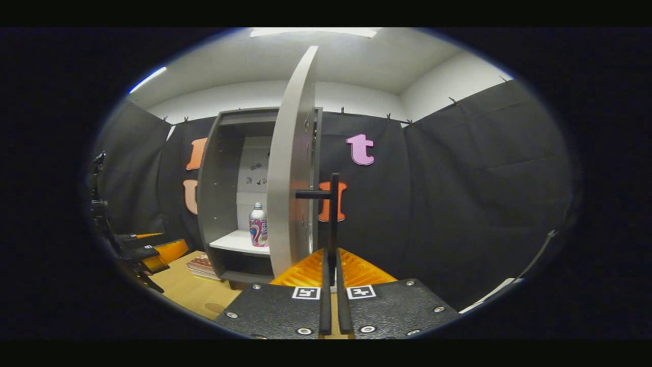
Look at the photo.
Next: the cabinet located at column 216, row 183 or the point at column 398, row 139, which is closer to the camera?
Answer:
cabinet located at column 216, row 183
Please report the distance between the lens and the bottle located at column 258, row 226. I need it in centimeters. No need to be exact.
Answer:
50
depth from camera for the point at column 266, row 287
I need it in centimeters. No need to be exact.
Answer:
7
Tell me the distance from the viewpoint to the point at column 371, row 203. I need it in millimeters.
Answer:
1010
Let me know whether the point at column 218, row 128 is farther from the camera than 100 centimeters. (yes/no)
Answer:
no
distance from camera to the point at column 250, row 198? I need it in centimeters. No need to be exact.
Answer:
75
